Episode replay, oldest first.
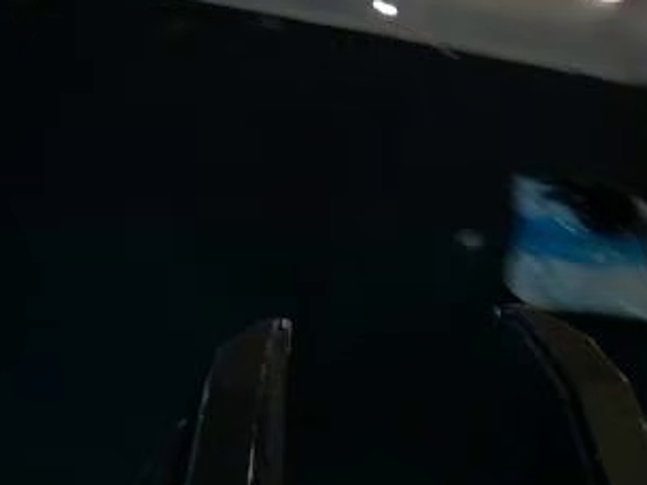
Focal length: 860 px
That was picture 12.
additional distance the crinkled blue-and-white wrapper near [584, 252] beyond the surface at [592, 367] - 87.5 cm
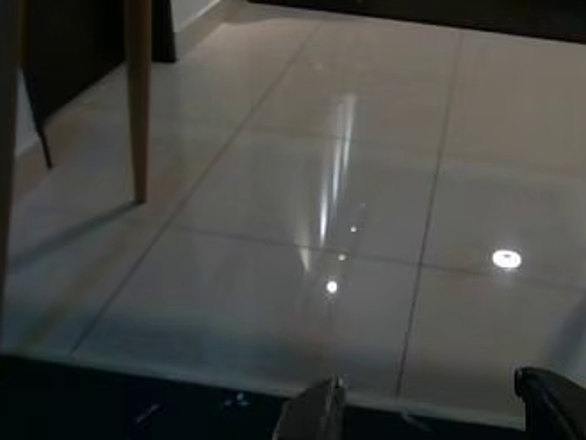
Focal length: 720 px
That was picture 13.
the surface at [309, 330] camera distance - 121.1 cm
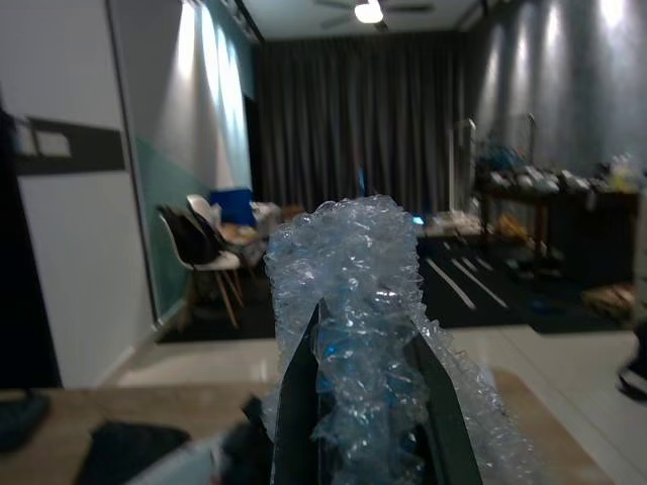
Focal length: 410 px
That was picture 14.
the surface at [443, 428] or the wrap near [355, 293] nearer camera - The surface at [443, 428]
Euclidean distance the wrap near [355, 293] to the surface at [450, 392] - 3.0 cm
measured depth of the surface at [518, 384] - 60.3 cm
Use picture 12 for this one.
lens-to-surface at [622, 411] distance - 8.3 cm
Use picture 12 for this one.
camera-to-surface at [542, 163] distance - 105.5 cm
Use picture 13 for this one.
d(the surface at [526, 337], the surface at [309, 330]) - 37.1 cm
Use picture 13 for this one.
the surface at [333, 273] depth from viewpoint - 134.9 cm
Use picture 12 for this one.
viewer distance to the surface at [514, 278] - 93.9 cm
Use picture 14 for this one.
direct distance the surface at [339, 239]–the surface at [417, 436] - 5.7 cm
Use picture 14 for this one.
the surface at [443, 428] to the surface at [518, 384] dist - 62.2 cm
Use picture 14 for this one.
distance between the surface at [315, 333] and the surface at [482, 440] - 5.4 cm
